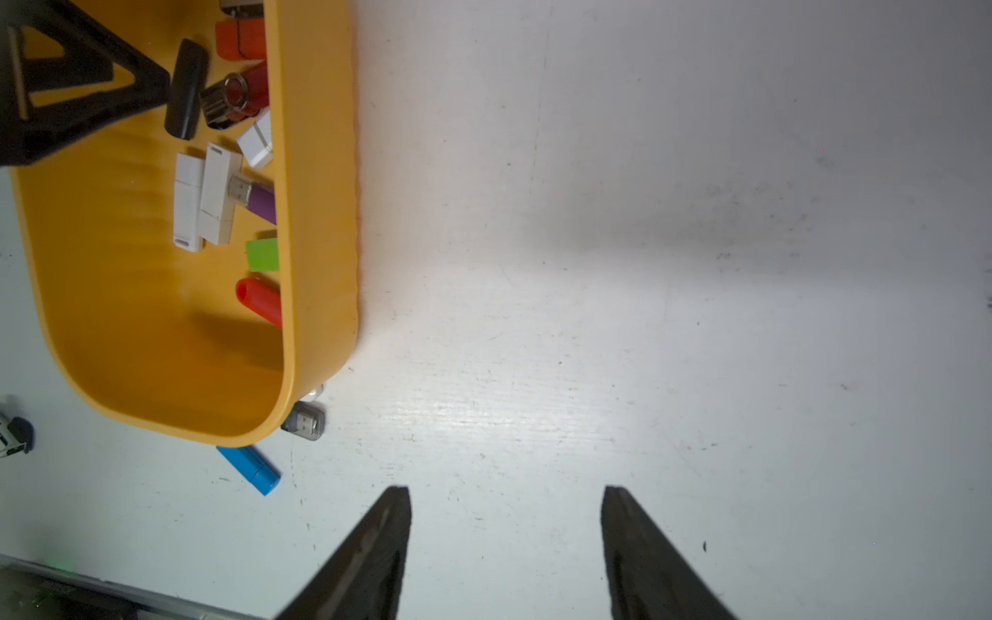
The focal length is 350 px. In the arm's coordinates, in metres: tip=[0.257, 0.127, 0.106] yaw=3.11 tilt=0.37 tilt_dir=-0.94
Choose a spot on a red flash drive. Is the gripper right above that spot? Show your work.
Red flash drive: at (235, 97)
Spot straight below the gripper: (539, 375)
Gap right in the image ≈ -0.174 m
Gap up in the image ≈ 0.141 m
Image right, in the arm's axes = (cos(yaw), sin(yaw)) = (cos(3.11), sin(3.11)) = (-1.000, 0.032)
Image up, in the arm's axes = (-sin(yaw), cos(yaw)) = (-0.032, -1.000)
Move = gap right × image right + gap up × image up = -0.174 × (-1.000, 0.032) + 0.141 × (-0.032, -1.000) = (0.169, -0.147) m
Goal = tip + move = (0.257, 0.127) + (0.169, -0.147) = (0.426, -0.020) m
Distance to move = √(0.169² + (-0.147)²) = 0.224 m
Lined up (within 0.02 m)? 0.224 ≥ 0.02, so no
